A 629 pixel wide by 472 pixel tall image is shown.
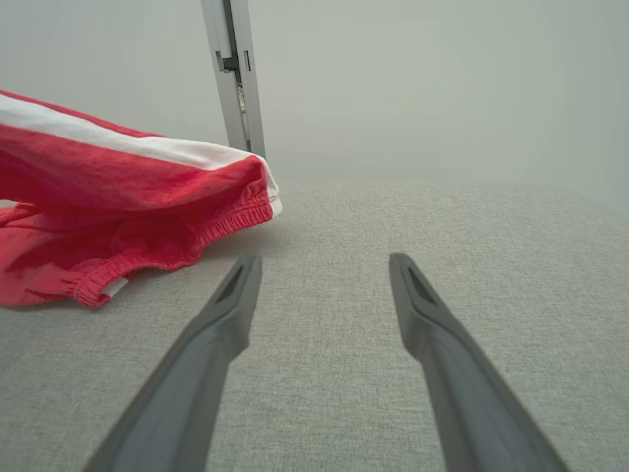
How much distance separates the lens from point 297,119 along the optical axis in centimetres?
67.0

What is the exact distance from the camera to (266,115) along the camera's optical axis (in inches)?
26.34

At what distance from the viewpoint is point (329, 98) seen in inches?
25.32

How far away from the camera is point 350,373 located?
19.3 cm

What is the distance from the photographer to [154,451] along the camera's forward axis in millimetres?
52

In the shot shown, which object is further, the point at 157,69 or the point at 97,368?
the point at 157,69

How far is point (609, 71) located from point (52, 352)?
2.995 feet

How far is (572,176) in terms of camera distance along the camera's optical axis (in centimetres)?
70.7

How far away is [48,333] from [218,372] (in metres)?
0.22

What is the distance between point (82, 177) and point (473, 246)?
306 mm

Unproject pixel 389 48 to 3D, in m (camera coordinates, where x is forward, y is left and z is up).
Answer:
(0.590, -0.138, 0.347)

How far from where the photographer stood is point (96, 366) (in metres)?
0.20

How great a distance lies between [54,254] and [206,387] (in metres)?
0.24

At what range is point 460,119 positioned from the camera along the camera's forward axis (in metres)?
0.65

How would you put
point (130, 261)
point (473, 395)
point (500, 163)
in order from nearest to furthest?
point (473, 395) → point (130, 261) → point (500, 163)

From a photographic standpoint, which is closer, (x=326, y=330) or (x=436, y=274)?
(x=326, y=330)

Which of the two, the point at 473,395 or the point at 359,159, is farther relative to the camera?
the point at 359,159

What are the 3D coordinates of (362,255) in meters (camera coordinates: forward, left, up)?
(0.281, -0.041, -0.017)

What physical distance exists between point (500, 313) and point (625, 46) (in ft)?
2.26

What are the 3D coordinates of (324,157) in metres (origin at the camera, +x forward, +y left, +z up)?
(0.712, -0.021, 0.173)

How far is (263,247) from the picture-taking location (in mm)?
292

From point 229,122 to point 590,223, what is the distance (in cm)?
62.9

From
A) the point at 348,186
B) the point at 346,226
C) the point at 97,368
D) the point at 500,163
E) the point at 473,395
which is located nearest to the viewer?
the point at 473,395
